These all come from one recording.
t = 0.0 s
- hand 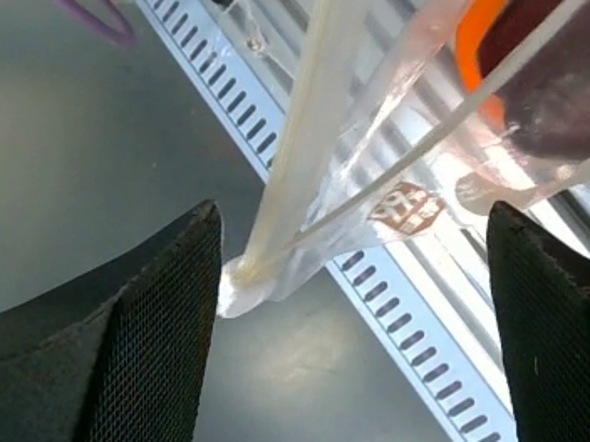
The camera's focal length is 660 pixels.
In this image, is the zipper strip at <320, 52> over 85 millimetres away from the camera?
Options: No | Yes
Yes
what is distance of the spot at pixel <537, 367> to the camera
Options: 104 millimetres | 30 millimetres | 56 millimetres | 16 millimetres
104 millimetres
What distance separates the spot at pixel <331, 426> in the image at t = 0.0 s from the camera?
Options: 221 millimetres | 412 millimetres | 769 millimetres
412 millimetres
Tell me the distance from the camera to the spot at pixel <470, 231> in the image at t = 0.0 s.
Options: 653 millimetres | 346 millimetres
346 millimetres
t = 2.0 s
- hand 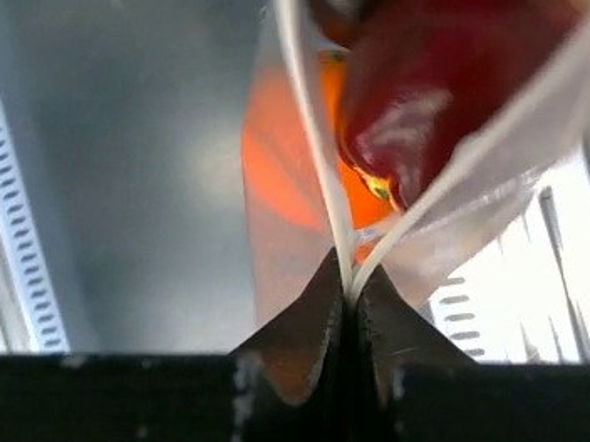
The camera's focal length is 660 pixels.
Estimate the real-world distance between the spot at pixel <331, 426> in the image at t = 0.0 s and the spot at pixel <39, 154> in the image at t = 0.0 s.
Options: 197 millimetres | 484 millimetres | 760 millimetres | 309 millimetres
309 millimetres
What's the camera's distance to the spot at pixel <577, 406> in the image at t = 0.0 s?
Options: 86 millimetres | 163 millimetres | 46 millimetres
86 millimetres
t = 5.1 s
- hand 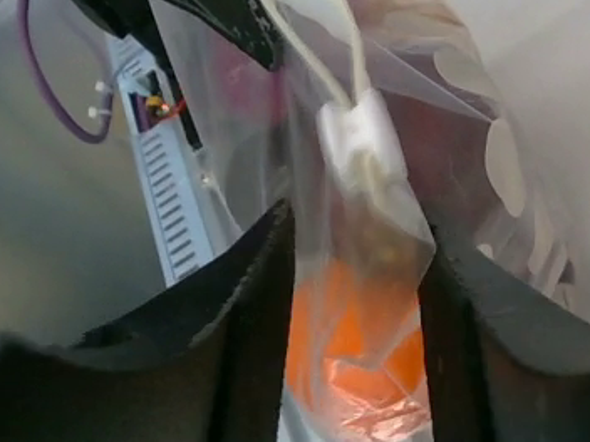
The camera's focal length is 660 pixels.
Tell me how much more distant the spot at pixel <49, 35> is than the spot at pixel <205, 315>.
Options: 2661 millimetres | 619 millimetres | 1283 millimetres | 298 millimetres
619 millimetres
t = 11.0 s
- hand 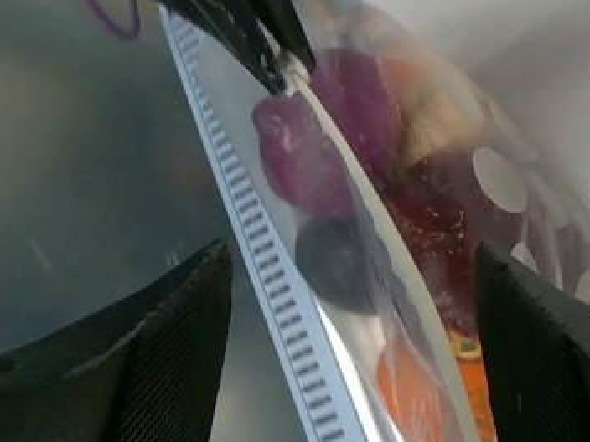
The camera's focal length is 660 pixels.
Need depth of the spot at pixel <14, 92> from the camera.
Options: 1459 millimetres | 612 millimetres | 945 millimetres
612 millimetres
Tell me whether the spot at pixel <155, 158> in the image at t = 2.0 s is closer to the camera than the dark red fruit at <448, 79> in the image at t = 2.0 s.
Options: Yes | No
No
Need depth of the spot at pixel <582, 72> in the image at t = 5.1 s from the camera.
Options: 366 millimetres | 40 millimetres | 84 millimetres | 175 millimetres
366 millimetres
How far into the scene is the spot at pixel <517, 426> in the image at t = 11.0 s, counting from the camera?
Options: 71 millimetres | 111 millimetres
111 millimetres
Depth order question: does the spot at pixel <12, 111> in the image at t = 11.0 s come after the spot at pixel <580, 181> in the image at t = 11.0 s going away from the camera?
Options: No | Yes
Yes
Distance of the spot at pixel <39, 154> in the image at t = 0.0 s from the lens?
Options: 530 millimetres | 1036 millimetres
530 millimetres
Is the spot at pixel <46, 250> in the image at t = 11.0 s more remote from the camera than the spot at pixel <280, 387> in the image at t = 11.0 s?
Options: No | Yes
Yes
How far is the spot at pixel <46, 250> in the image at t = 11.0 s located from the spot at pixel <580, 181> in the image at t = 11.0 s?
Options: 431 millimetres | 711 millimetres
431 millimetres
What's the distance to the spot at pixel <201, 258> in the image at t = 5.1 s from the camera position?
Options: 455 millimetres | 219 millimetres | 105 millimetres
455 millimetres
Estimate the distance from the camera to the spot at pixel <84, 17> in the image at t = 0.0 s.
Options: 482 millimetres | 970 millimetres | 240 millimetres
482 millimetres
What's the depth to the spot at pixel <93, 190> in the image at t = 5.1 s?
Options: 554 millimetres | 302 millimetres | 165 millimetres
554 millimetres
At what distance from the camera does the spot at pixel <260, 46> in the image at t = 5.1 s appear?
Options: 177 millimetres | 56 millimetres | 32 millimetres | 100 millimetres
177 millimetres
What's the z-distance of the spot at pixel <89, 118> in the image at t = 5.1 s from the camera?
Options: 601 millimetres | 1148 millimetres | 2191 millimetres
601 millimetres
